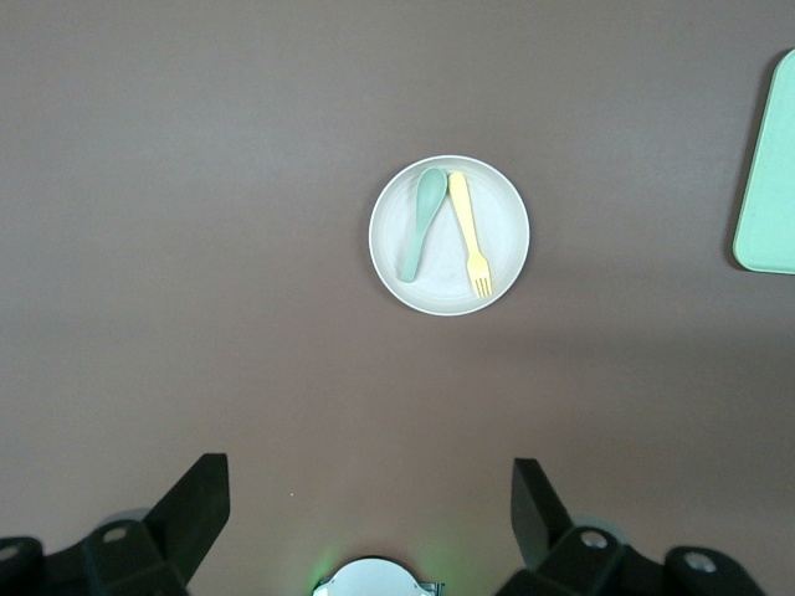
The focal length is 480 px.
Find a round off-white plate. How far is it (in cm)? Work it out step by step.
Pixel: (441, 283)
Edges: (368, 235), (529, 235)
Span in the image = 529 − 368 = 161 px
Real span ≈ 20.4 cm
Depth = focal length × real span ÷ span in the image = 480 × 20.4 ÷ 161 = 60.8 cm
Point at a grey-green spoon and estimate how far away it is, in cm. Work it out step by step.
Pixel: (421, 224)
Edges: (414, 279), (436, 168)
Span in the image = √((436 − 414)² + (279 − 168)²) = 113 px
Real span ≈ 14.3 cm
Depth = focal length × real span ÷ span in the image = 480 × 14.3 ÷ 113 = 60.7 cm
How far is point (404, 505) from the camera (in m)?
0.70
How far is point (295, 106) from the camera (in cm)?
59.5
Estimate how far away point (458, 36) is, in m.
0.57
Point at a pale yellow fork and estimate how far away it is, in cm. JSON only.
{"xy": [471, 237], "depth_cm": 61.4}
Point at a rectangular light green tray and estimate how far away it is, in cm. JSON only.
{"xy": [770, 174], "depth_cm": 59.2}
